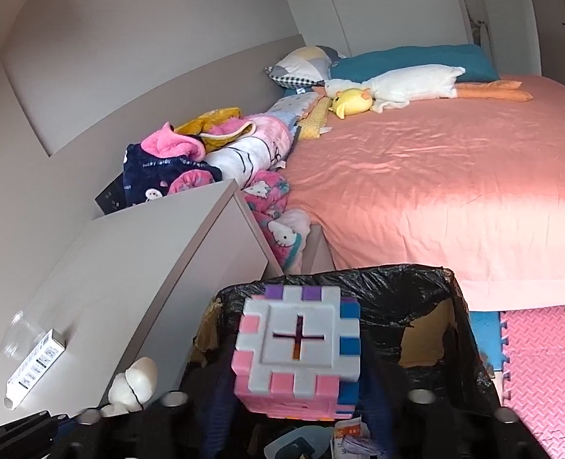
Guess how far the pink bed at pixel x=468, y=174 is from the lens. -> 74 cm.
How far away does pixel x=393, y=111 sit from the point where this was shot? -> 126 cm.
what is distance of pixel x=150, y=269 to the camera -> 36 cm.
How much greater is the camera distance to pixel x=524, y=291 than to pixel x=339, y=444? -> 35 cm.
What's the distance from my viewpoint to pixel x=297, y=238? -> 65 cm.
Give the 3D distance separating the pink bed at pixel x=468, y=174 and pixel x=297, y=238. -> 55 cm.
